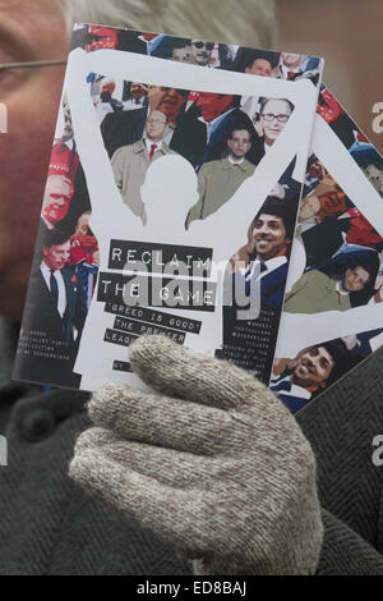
Distance from camera to the grey knitted glove at (206, 464): does it exceed 100 centimeters?
A. No
B. Yes
Answer: A
What's the distance from my viewpoint to the spot at pixel (247, 333)?
A. 122.5 centimeters
B. 20.9 centimeters
C. 37.7 centimeters
D. 68.0 centimeters
Answer: D
What depth would a depth sensor at the camera report for the spot at pixel (372, 454)?
A. 12.5 centimeters
B. 74.3 centimeters
C. 41.0 centimeters
D. 22.7 centimeters
Answer: B
I'd like the distance from the camera to the spot at pixel (356, 207).
A. 69.3 centimeters
B. 33.8 centimeters
Answer: A
Work out how far the grey knitted glove at (206, 464) is from the spot at pixel (247, 333).
A. 15.4 centimeters
B. 29.6 centimeters
C. 8.0 centimeters
D. 4.2 centimeters
Answer: C
Estimate depth: the spot at pixel (238, 113).
A. 134.9 centimeters
B. 69.1 centimeters
Answer: B
